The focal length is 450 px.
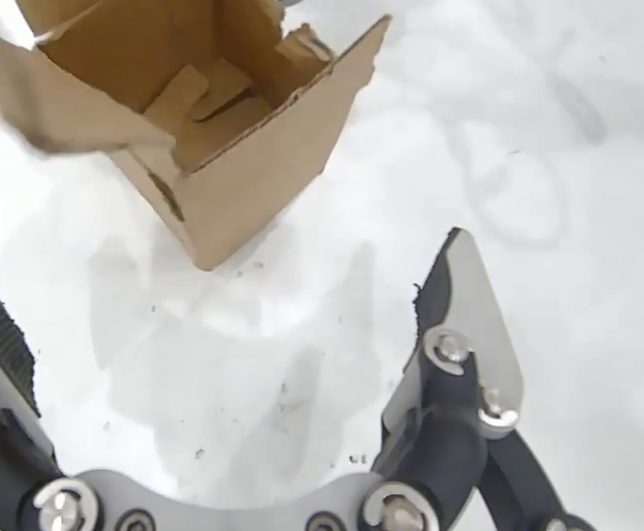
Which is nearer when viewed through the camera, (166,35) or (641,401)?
(166,35)

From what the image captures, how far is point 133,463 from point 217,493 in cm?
3.7

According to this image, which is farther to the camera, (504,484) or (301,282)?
(301,282)

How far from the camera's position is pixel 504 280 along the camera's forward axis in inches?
9.00

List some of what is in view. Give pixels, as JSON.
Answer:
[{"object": "carton", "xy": [245, 152]}]

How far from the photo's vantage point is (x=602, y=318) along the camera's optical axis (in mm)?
233

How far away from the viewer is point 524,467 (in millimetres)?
91

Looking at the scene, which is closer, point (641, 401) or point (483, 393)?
point (483, 393)

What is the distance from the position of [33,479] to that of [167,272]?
0.147 metres

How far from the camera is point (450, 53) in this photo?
0.247 m

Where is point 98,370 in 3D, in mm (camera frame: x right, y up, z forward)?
(-97, -47, 187)

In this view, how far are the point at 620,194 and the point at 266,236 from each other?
0.176 m

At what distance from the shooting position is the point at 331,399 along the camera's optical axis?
20.5 centimetres

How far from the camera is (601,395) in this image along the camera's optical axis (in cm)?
22.7

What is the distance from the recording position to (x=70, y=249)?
0.193 metres

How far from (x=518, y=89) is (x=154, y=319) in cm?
21.9

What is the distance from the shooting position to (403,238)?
0.224 m

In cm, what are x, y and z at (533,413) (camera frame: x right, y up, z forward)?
(9.0, -6.3, 22.0)
